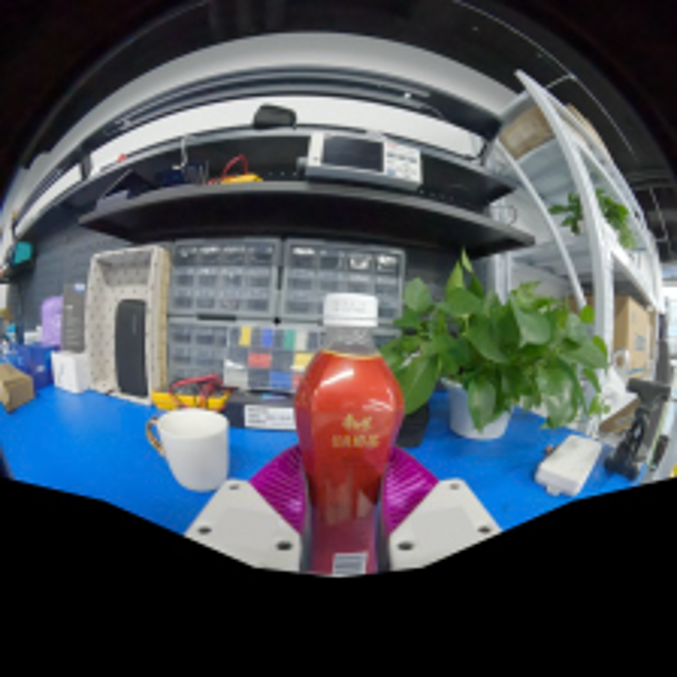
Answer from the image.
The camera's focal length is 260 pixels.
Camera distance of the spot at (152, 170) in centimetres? 51.3 cm
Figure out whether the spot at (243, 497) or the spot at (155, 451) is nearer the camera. the spot at (243, 497)
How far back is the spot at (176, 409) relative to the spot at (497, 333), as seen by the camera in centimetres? 16.6 cm
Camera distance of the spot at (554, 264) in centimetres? 72.5 cm
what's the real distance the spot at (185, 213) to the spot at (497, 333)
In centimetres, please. 66.1 cm
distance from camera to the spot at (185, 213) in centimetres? 48.9 cm
